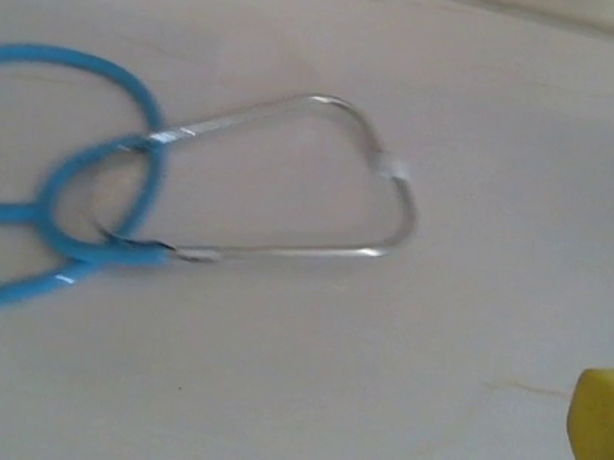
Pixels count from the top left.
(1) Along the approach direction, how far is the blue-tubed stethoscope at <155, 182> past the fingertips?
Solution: ~8.1 in
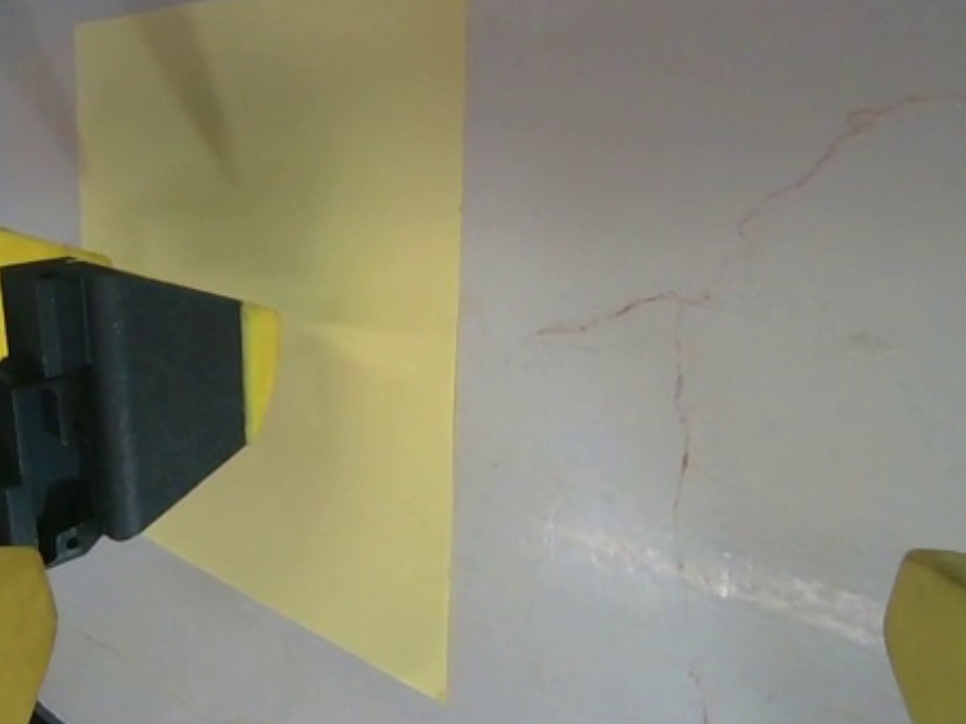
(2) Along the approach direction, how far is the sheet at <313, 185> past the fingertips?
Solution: ~6.4 in
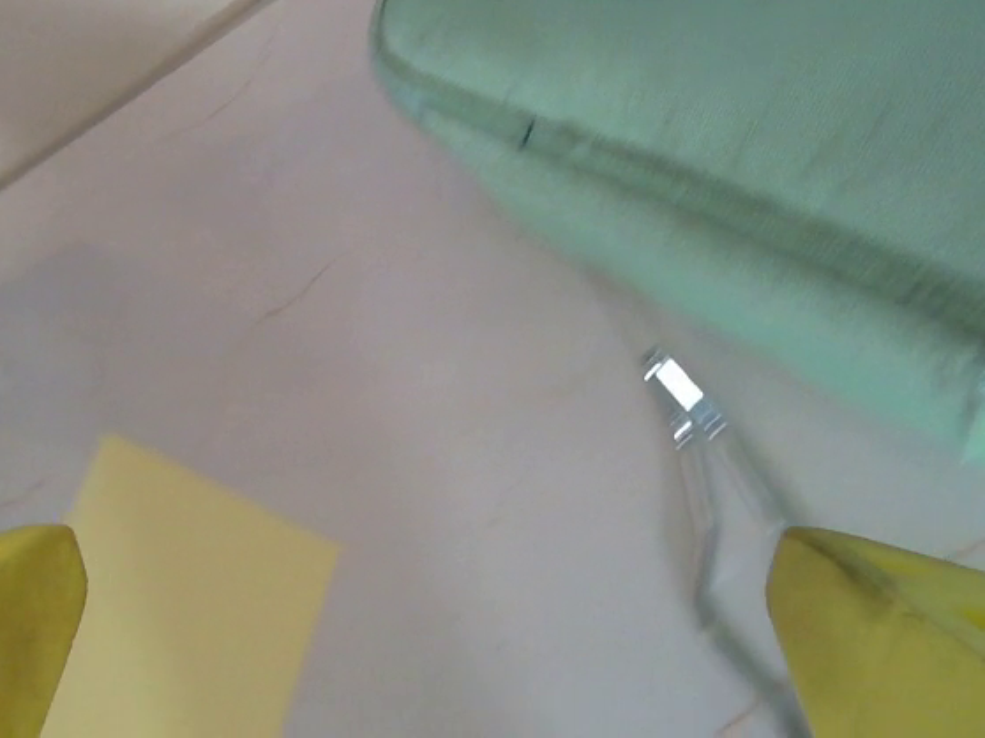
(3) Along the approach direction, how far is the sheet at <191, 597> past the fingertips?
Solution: ~6.3 in
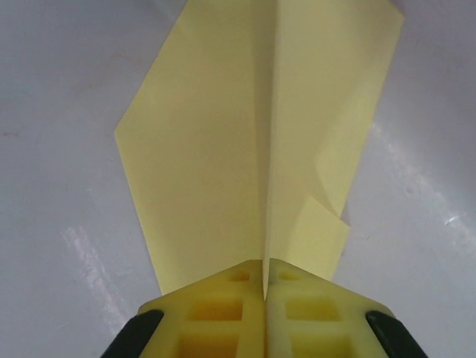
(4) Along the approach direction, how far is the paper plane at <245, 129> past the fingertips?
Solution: ~2.3 in
